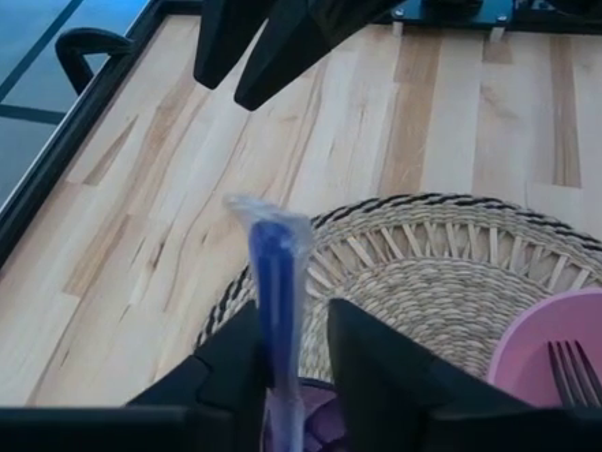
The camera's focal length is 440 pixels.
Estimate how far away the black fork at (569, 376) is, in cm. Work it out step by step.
Physical size: about 2.5 cm
Edge pixels: (554, 382), (593, 369)
Size in the image = sqrt((593 - 554)^2 + (382 - 369)^2) = 41 px
Depth = focal length * physical size / size in the image = 440 * 2.5 / 41 = 26.8 cm
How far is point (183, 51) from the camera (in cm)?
57.0
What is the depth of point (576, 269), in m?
0.341
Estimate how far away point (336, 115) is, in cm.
47.0
